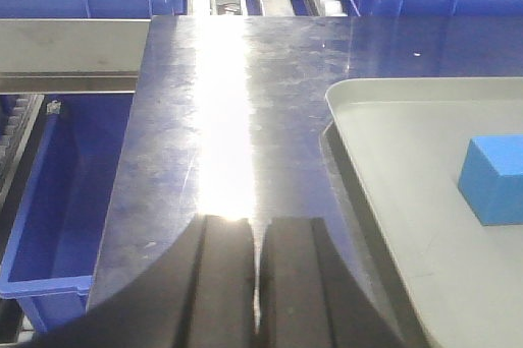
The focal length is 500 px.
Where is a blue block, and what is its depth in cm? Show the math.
Pixel: (510, 179)
Edge pixels: (511, 135), (511, 223)
Size in the image = 223 - 135 = 88 px
Physical size ≈ 4.7 cm
Distance from the camera = focal length × physical size / size in the image = 500 × 4.7 / 88 = 26.7 cm
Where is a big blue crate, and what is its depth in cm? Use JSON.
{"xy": [50, 255], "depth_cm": 91.2}
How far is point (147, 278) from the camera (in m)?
0.088
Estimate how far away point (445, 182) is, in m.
0.306
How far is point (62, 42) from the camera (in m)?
0.560
